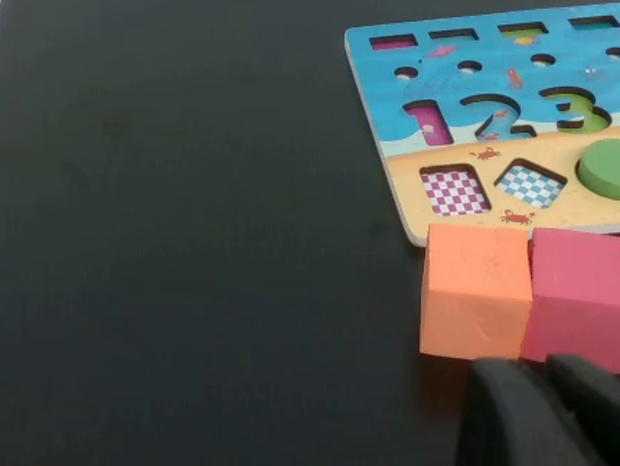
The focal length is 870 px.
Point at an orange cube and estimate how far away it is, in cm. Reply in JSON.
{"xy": [476, 293], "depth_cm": 32.0}
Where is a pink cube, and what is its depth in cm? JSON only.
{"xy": [589, 312], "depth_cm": 31.4}
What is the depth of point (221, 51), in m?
0.53
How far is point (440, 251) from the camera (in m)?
0.34
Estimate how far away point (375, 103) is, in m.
0.48
